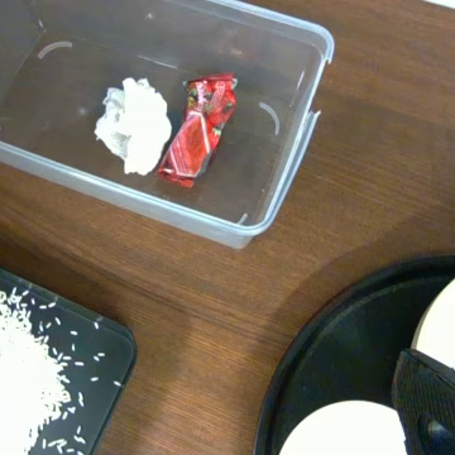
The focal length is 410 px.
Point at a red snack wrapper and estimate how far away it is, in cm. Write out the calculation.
Location: (212, 99)
Endpoints: (180, 185), (218, 74)
Size in pixels = sqrt((218 - 180)**2 + (185 - 74)**2) = 117 px
True size ~ 11.7 cm
Depth = focal length * true size / size in pixels = 410 * 11.7 / 117 = 41.0 cm
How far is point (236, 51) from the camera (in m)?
0.40
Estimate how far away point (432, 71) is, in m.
0.43
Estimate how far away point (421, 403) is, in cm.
8.5
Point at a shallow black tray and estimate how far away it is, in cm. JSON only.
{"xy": [336, 367], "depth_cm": 34.4}
